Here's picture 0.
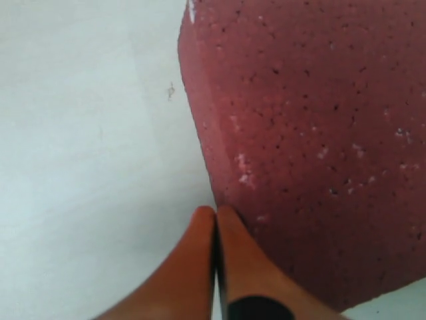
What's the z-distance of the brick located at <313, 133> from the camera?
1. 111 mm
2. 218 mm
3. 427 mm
1
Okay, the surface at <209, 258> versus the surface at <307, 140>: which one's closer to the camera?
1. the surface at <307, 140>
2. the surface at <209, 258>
2
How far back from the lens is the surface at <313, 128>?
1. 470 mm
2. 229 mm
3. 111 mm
3
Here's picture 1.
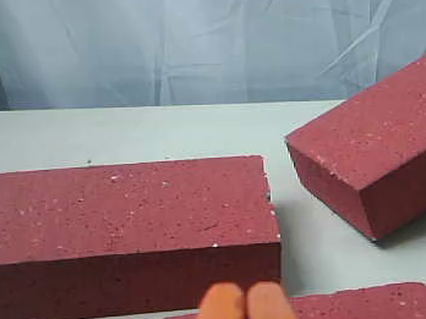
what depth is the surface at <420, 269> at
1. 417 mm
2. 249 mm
1
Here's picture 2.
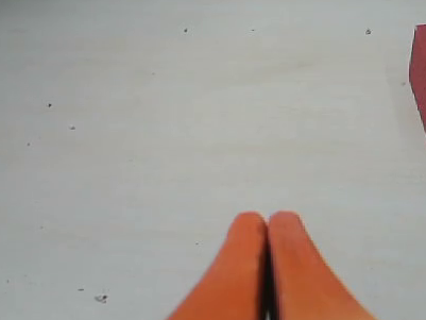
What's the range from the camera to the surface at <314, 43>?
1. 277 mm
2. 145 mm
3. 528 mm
3
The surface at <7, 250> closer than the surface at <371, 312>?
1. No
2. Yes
1
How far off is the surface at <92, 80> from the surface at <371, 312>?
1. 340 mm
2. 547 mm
1
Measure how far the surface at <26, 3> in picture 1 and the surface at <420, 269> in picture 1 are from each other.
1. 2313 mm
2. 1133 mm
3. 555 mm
3
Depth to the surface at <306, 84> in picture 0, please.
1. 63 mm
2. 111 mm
2
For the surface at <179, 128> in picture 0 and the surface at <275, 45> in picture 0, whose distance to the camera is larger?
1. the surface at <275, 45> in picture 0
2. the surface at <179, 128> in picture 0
2
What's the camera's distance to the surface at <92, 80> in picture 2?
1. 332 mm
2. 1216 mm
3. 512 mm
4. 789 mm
3
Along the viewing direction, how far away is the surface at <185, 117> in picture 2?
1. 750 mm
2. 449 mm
2
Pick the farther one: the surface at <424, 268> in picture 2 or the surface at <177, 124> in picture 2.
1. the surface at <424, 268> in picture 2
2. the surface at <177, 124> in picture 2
2
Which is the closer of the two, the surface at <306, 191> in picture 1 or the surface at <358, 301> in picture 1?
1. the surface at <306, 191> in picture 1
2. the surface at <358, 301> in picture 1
2
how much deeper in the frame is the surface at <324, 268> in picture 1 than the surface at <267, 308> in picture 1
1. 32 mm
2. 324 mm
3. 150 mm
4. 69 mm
2
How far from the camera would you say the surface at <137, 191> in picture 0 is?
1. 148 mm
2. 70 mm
1
